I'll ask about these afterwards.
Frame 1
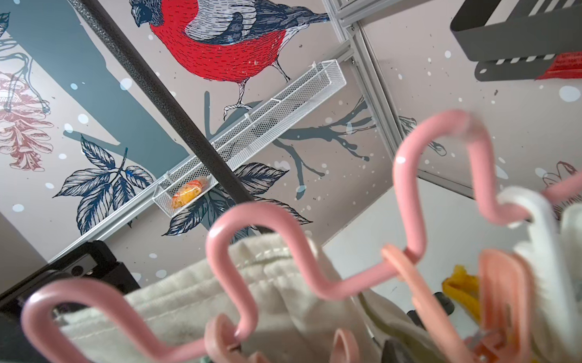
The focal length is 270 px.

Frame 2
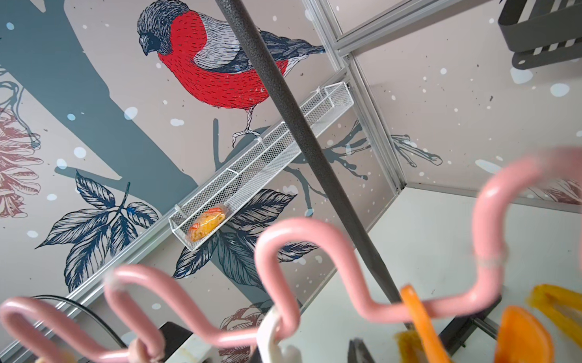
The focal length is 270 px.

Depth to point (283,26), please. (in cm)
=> 63.6 cm
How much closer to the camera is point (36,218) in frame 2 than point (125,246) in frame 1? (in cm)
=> 17.3 cm
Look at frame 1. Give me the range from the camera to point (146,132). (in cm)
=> 59.8 cm
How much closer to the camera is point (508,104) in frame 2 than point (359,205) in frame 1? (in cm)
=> 31.2 cm
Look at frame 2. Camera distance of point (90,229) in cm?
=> 50.4 cm
